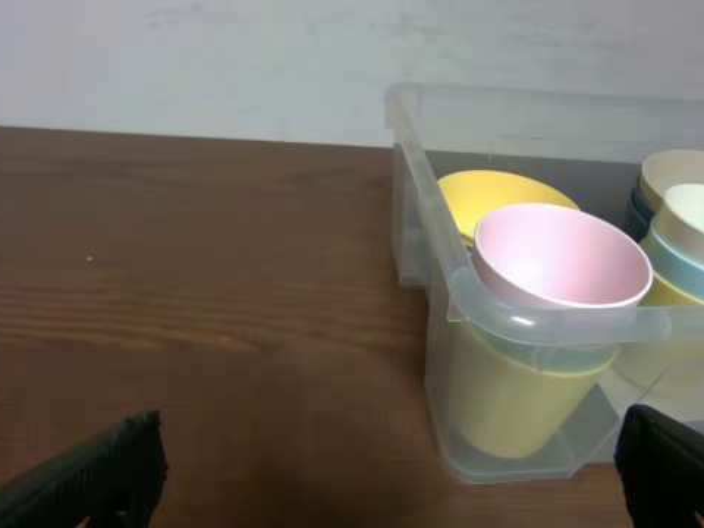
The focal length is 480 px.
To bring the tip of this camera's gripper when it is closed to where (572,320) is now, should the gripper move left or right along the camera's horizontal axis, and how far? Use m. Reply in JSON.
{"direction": "right", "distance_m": 0.076}

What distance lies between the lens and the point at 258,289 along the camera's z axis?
0.376 m

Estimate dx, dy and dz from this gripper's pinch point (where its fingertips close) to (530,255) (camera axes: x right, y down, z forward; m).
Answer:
(0.086, -0.038, 0.143)

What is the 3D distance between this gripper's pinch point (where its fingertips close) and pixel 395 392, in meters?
0.215

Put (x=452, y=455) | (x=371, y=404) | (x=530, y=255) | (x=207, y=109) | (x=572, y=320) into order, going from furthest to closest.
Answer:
(x=207, y=109) → (x=371, y=404) → (x=452, y=455) → (x=530, y=255) → (x=572, y=320)

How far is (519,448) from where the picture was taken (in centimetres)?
23.6

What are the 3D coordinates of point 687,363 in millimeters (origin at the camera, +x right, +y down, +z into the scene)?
(149, 44, 200)

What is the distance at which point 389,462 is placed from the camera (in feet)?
0.868

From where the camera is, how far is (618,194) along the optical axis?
1.440 feet

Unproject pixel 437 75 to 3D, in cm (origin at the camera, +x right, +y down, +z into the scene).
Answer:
(10.0, -21.8, 54.5)

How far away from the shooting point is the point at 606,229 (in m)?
0.217

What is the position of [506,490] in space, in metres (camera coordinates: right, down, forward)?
(0.085, 0.124, 0.253)

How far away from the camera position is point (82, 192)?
1.558ft

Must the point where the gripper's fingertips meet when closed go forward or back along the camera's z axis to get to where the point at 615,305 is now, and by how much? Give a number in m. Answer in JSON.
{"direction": "forward", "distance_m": 0.080}

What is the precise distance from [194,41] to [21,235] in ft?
0.869

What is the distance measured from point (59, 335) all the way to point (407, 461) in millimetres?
244

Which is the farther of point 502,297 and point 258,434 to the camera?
point 258,434

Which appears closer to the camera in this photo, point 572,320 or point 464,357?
point 572,320

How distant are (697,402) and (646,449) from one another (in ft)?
0.687

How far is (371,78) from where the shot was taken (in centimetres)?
54.7

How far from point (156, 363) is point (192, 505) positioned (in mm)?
103

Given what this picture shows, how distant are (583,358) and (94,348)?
0.969 ft

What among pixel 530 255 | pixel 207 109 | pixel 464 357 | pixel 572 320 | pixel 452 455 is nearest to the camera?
pixel 572 320

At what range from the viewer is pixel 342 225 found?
455mm

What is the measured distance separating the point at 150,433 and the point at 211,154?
1.656ft

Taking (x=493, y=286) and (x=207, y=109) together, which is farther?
(x=207, y=109)

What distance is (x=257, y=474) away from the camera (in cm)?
25.7
